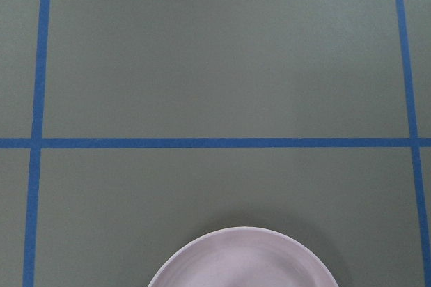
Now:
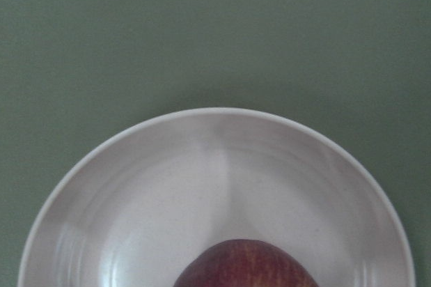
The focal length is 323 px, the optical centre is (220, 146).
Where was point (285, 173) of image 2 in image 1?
[281, 264]
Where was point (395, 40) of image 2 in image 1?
[338, 194]
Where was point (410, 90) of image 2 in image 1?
[346, 221]
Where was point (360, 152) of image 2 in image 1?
[320, 254]
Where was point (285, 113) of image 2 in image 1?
[282, 229]
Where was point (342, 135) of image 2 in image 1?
[311, 244]
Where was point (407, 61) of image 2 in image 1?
[344, 206]
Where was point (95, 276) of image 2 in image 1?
out of view
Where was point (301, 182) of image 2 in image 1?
[290, 270]
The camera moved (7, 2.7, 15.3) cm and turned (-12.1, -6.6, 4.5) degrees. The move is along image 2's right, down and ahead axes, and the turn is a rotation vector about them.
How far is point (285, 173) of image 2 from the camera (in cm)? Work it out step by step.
Same point in image 1: (281, 264)
Lens distortion: small
Corrected for the turn = (281, 264) rotated by (12.1, 6.6, -4.5) degrees = (323, 187)
Disparity in x = 323 - 285 = 38 px
Pixels from centre = 323 - 220 = 103 px
Depth = (focal length · move right - pixels from centre · move ahead) / disparity = (323 · 7 - 103 · 15.3) / 38 = (2261 - 1575.9) / 38 = 685.1 / 38 = 18.0 cm
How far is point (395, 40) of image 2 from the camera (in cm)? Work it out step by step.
Same point in image 1: (338, 194)
Lens distortion: small
Corrected for the turn = (338, 194) rotated by (12.1, 6.6, -4.5) degrees = (382, 115)
Disparity in y = 115 - 40 = 75 px
Pixels from centre = 115 - 146 = -31 px
Depth = (focal length · move down - pixels from centre · move ahead) / disparity = (323 · 2.7 - (-31) · 15.3) / 75 = (872.1 - (-474.3)) / 75 = 1346.4 / 75 = 18.0 cm
